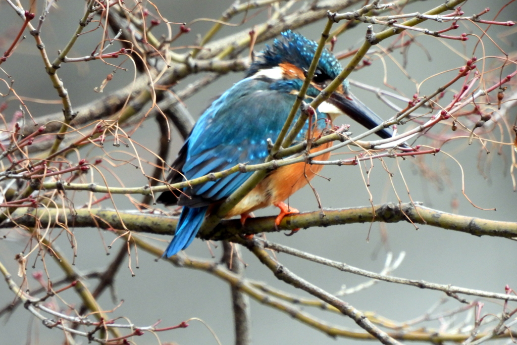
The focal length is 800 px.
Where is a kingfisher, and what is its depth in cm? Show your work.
Location: (252, 135)
Opposite edges: (165, 255), (334, 57)
Span in the image = sqrt((334 - 165)^2 + (255 - 57)^2) = 260 px
Actual span: about 11.2 cm
Depth = focal length * actual span / span in the image = 800 * 11.2 / 260 = 34.5 cm
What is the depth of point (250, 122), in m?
0.345
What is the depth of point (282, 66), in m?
0.373
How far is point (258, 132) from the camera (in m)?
0.343
